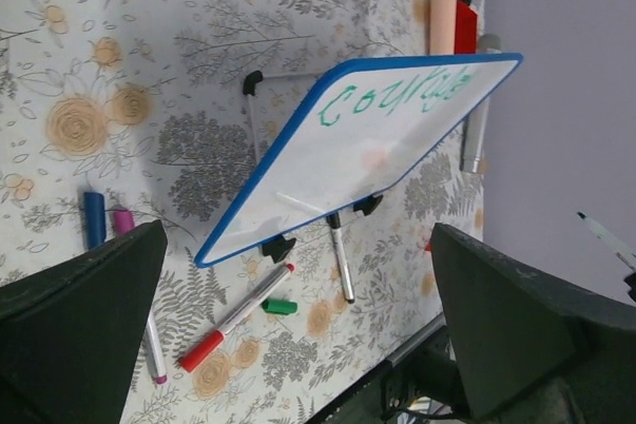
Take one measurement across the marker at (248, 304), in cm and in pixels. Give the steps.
True size ≈ 13.7 cm
Opposite edges: (184, 367), (291, 264)
Size in pixels = √((291 - 184)² + (367 - 264)²) = 149 px
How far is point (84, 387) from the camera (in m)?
0.096
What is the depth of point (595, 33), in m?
0.733
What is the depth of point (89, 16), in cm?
29.9
